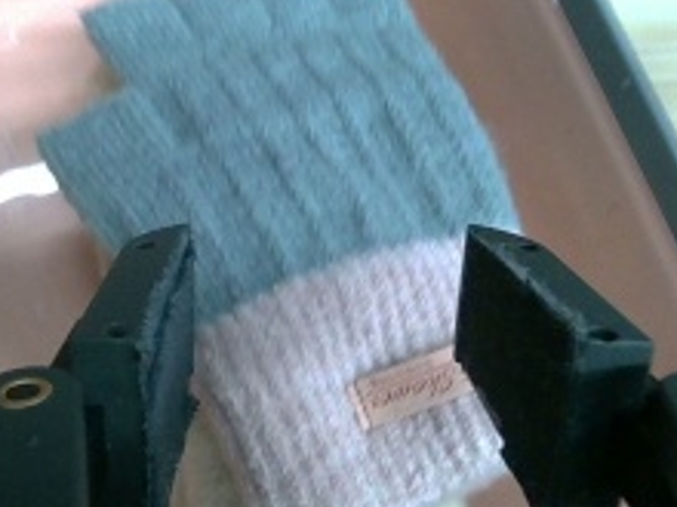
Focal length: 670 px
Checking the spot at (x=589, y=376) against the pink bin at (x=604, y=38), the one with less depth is the spot at (x=589, y=376).
